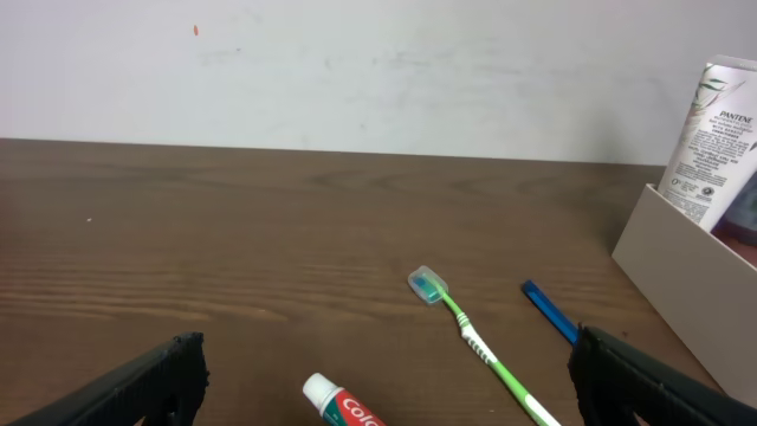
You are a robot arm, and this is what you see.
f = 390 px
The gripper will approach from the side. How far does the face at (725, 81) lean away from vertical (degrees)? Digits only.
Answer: 10
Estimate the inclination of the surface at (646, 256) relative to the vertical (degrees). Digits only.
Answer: 4
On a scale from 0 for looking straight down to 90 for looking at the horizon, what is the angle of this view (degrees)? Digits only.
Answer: 58
